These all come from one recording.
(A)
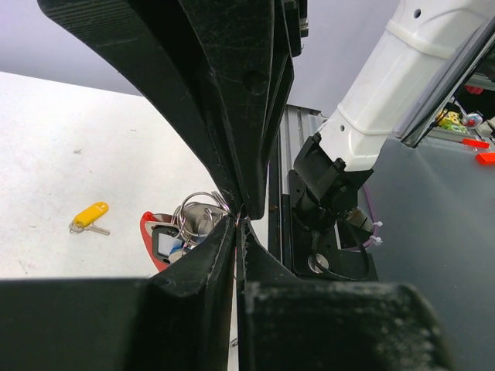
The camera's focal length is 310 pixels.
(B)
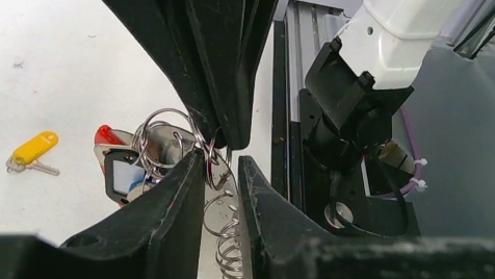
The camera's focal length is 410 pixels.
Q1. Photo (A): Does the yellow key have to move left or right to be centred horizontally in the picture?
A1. Right

